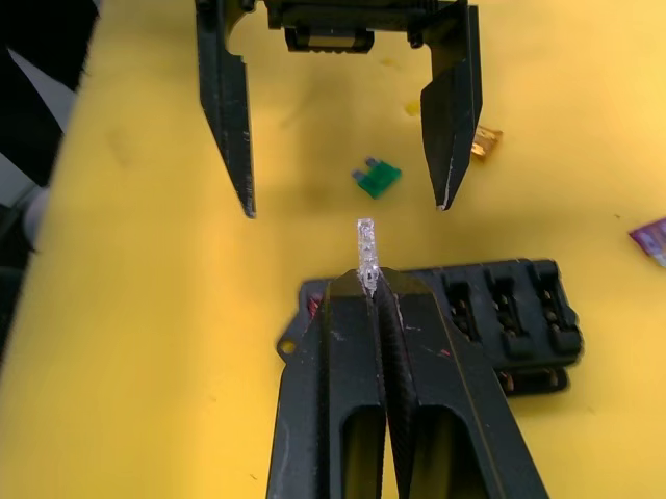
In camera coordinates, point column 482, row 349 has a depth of 0.131 m.
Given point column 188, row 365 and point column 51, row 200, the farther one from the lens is point column 51, row 200.
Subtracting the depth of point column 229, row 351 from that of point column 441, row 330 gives -0.086 m.
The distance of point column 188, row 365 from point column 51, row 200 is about 0.109 m.
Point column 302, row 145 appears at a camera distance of 0.202 m.
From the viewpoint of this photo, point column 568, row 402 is 0.149 m away.
